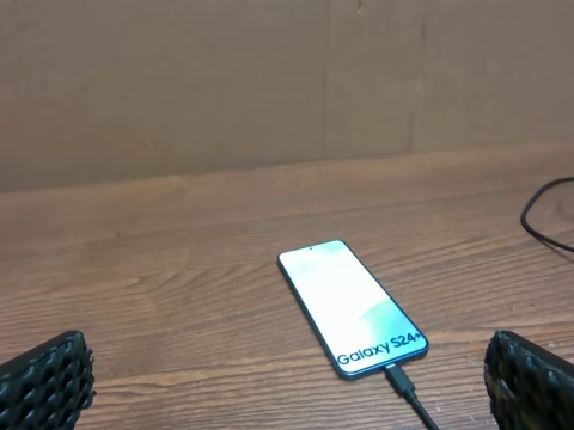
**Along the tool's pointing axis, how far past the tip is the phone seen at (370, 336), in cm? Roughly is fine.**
16

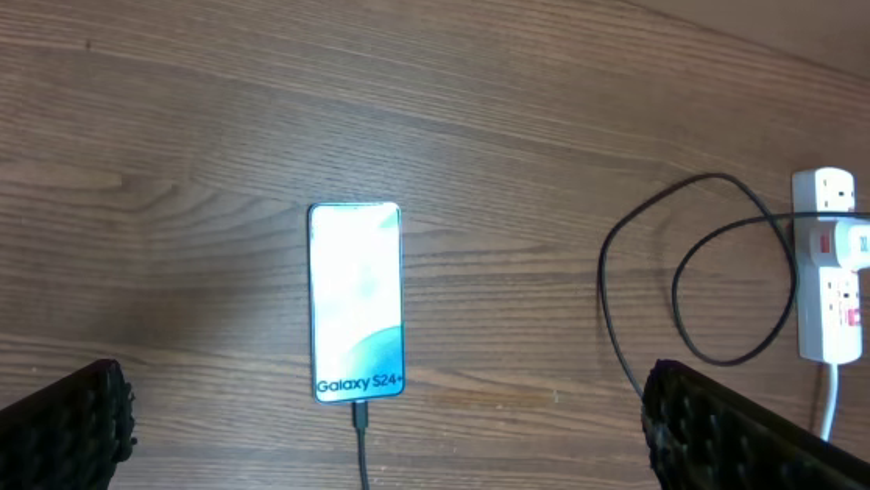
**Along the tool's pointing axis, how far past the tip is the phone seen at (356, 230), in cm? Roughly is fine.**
29

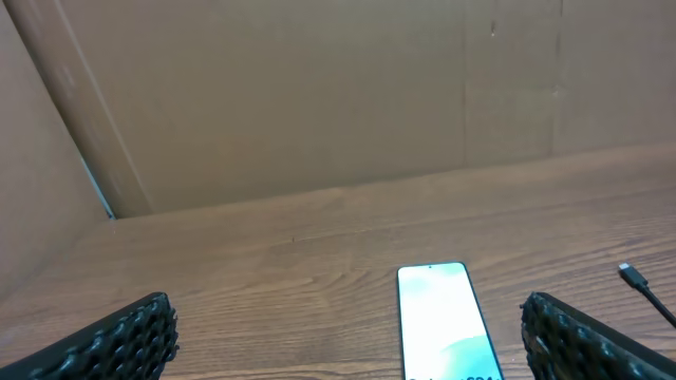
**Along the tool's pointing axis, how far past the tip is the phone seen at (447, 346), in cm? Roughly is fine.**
13

